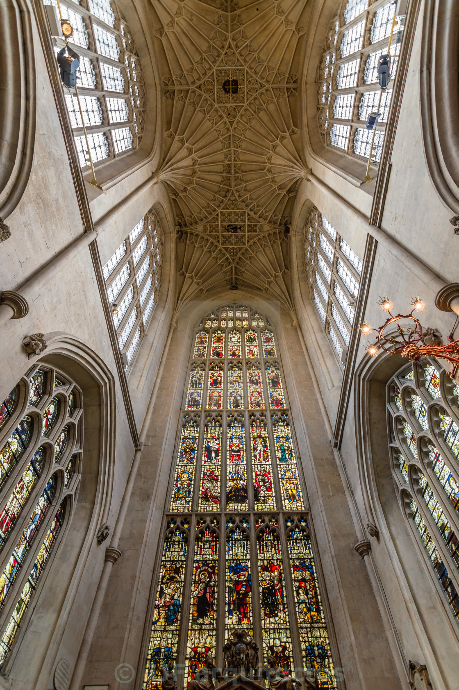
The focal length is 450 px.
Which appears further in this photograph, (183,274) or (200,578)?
(183,274)

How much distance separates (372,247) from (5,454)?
24.2 feet

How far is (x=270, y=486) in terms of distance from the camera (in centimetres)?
1112

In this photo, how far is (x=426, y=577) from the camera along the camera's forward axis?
7371 mm

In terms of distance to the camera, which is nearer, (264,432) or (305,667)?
(305,667)

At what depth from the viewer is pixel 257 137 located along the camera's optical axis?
1677 cm

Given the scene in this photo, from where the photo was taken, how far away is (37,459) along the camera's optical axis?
7.52 m

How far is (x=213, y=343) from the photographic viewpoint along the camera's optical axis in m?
17.0

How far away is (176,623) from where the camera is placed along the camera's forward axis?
8.39 metres

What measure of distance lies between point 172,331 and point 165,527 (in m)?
7.93

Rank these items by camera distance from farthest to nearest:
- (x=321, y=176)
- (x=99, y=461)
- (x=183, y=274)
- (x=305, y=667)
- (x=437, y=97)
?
(x=183, y=274) > (x=321, y=176) > (x=99, y=461) > (x=305, y=667) > (x=437, y=97)

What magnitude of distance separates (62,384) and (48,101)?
16.0 feet

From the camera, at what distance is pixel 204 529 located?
10.0 m

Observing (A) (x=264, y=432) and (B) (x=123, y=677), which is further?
(A) (x=264, y=432)

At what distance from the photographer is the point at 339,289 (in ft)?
42.9

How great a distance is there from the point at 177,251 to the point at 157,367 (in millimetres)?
6911

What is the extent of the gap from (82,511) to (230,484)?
3.87 m

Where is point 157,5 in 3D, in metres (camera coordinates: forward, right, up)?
(14.30, -2.31, 10.84)

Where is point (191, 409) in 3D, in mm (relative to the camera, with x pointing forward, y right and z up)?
(13594, -1162, -1970)

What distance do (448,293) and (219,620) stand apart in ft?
23.1

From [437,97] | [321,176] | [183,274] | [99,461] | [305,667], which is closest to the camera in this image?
[437,97]

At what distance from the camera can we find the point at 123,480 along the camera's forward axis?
10234 mm

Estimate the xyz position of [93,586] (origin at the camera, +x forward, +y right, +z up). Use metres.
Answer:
(8.08, -2.45, -4.35)
